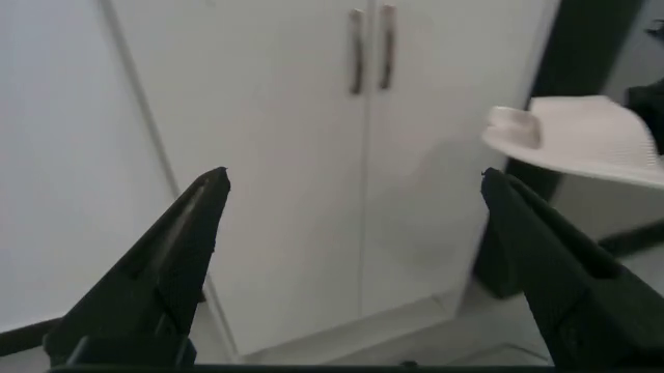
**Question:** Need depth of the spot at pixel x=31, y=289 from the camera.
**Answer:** 63.0cm

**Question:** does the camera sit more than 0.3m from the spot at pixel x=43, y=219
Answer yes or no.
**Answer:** Yes

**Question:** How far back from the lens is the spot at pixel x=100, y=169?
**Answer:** 54.2cm

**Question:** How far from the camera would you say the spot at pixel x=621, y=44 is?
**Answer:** 55.4cm

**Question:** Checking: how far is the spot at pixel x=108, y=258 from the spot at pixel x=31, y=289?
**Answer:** 14.3cm

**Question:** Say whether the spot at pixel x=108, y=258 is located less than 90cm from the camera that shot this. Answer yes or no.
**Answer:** Yes

